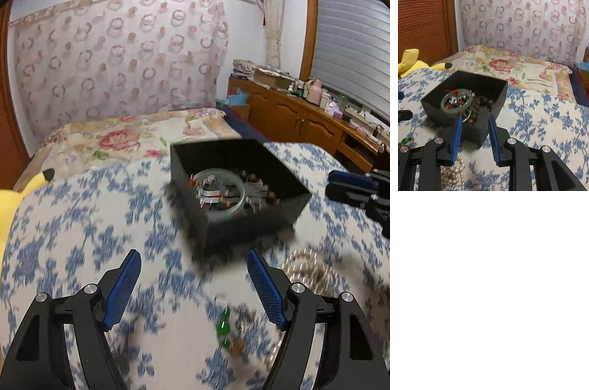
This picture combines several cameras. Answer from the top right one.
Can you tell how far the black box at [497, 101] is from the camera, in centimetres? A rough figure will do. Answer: 19 centimetres or so.
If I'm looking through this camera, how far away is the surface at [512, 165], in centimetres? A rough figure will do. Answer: Its depth is about 6 centimetres.
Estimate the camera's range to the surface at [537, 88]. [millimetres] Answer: The camera is 814 millimetres from the surface at [537, 88].
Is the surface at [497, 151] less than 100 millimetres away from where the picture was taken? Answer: Yes.
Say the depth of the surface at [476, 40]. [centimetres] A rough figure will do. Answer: I'd say 205 centimetres.
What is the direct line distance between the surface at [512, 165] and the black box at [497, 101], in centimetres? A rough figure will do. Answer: The distance is about 13 centimetres.
